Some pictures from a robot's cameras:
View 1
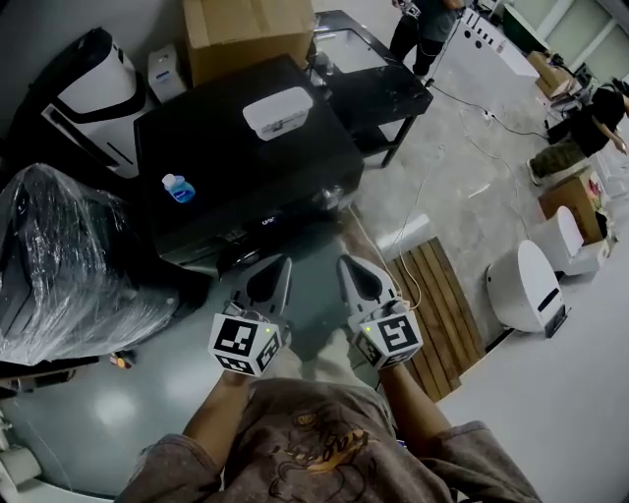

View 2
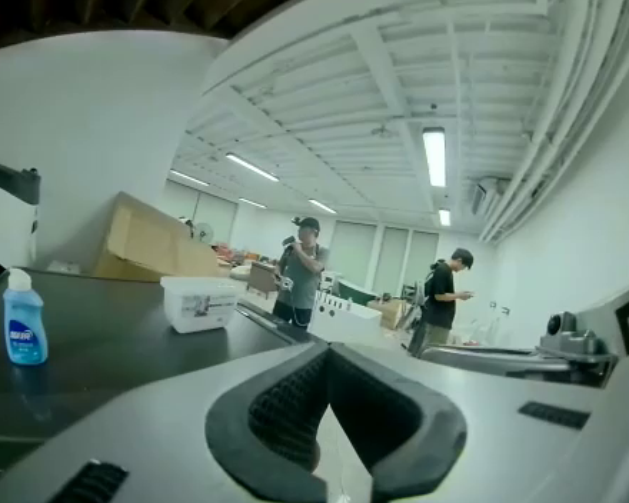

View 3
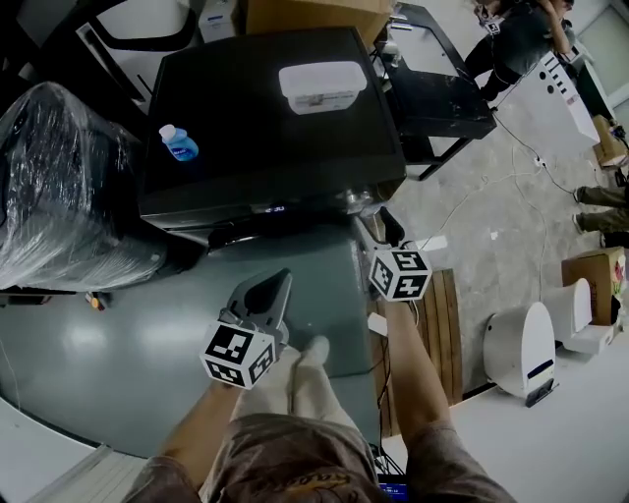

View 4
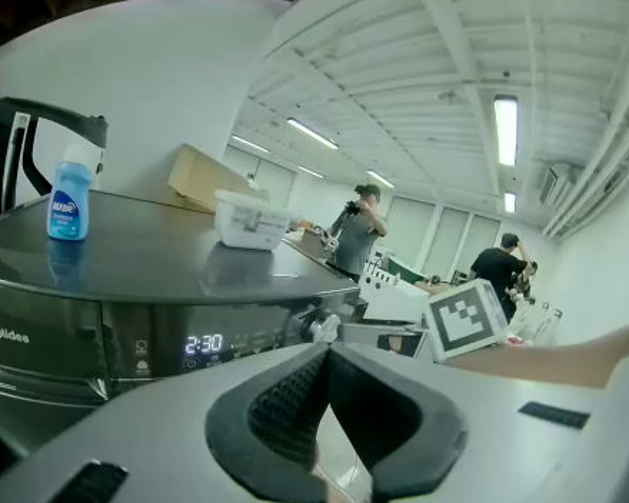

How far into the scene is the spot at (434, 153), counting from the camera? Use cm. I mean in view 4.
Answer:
That's 316 centimeters.
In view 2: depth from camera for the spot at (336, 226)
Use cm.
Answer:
I'd estimate 523 centimeters.
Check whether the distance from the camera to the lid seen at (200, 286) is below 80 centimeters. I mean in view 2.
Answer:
yes
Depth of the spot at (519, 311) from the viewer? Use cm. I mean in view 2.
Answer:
Estimated at 219 centimeters.
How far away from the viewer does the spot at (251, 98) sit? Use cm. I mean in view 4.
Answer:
Roughly 336 centimeters.
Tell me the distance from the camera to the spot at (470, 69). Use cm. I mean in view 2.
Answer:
Looks like 103 centimeters.
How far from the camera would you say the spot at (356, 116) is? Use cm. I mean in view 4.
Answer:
282 centimeters from the camera.
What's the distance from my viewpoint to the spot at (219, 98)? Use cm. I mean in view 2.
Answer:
It's 196 centimeters away.
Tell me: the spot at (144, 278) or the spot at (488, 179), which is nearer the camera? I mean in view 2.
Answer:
the spot at (144, 278)
